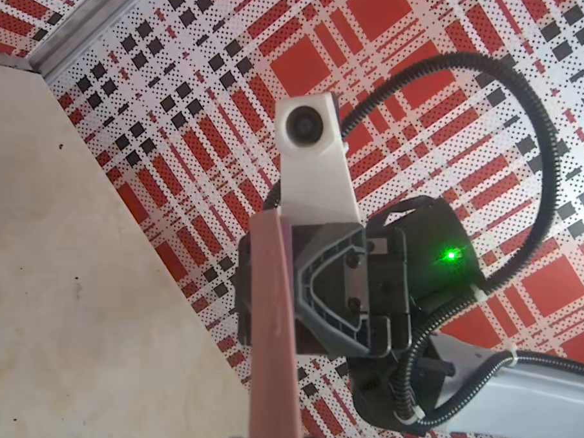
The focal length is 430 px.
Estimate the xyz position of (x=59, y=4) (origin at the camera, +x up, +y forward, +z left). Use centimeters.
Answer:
(29.7, 62.8, 34.6)

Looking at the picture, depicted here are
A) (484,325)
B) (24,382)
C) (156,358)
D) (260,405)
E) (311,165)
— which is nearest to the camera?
(260,405)

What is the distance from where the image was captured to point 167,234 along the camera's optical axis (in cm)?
73.4

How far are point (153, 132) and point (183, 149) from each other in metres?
0.057

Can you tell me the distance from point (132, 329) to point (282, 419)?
48.4 centimetres

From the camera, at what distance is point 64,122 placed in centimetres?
63.6

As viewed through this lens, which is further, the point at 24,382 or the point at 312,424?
the point at 312,424

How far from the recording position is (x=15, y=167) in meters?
0.490

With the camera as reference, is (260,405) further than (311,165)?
No

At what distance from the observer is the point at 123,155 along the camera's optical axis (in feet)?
2.366

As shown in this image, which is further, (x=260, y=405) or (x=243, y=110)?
(x=243, y=110)

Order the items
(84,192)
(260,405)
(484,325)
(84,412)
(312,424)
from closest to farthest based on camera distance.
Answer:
(260,405)
(84,412)
(84,192)
(484,325)
(312,424)

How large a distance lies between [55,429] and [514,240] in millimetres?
637

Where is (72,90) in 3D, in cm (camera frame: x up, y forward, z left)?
(20.1, 71.3, 36.9)

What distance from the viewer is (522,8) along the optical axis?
0.626m

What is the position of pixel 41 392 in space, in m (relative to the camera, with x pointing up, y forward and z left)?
(-0.141, 0.370, 0.219)

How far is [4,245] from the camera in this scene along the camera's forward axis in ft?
1.371

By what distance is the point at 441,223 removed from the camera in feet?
1.022

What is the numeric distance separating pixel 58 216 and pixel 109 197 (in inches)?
4.95

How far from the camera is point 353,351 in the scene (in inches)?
8.50

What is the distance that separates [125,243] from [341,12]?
44.7cm

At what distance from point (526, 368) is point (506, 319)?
0.374 m

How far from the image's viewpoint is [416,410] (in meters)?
0.315
